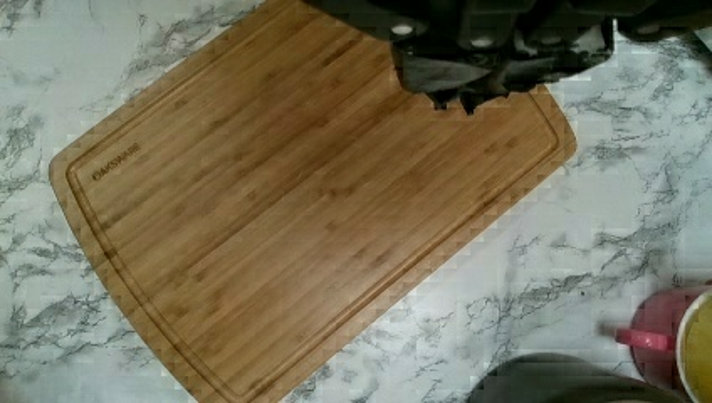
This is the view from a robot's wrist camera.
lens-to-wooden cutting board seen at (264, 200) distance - 46.4 cm
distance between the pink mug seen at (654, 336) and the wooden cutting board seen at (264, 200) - 33.4 cm
